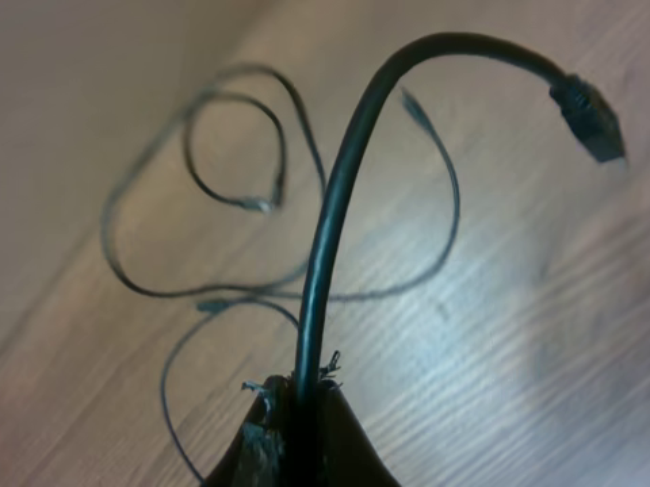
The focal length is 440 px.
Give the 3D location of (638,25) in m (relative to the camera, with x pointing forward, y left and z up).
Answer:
(0.330, -0.233, 0.162)

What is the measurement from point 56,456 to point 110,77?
0.45 m

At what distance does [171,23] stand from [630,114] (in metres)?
0.39

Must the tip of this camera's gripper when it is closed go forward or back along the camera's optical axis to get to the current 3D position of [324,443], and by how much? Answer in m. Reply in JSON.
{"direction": "back", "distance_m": 0.028}

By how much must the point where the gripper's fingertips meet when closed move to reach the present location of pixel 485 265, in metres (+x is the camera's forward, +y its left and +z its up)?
(0.262, -0.132, 0.016)

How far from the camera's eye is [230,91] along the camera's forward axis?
467 mm

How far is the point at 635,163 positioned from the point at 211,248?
0.38 m

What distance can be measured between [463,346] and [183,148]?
0.35 meters

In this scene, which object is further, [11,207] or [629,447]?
[11,207]

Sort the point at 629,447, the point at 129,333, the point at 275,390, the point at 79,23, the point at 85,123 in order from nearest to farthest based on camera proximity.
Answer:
the point at 275,390 → the point at 629,447 → the point at 79,23 → the point at 85,123 → the point at 129,333

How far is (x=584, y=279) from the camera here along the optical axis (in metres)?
0.33

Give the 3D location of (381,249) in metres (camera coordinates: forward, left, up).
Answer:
(0.391, -0.049, -0.005)

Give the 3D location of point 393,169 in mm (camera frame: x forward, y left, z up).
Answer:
(392, -60, 66)

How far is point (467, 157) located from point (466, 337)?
14.8 centimetres

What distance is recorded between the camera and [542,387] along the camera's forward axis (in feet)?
1.10

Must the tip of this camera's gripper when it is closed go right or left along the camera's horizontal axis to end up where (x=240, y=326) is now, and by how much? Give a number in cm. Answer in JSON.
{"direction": "left", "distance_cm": 8.2}

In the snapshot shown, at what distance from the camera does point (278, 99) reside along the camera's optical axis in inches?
17.47

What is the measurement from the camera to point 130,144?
0.48m

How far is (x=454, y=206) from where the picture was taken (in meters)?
0.37

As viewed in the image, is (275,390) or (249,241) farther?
(249,241)

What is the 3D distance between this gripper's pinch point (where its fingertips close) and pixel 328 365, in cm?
31.5

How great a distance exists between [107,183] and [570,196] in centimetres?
46.8

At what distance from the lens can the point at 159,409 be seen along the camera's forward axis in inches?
18.51

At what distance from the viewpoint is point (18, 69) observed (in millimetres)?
352

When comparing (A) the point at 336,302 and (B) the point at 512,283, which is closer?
(B) the point at 512,283

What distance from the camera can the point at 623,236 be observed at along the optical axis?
1.056ft

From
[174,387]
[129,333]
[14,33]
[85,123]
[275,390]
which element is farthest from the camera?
[129,333]
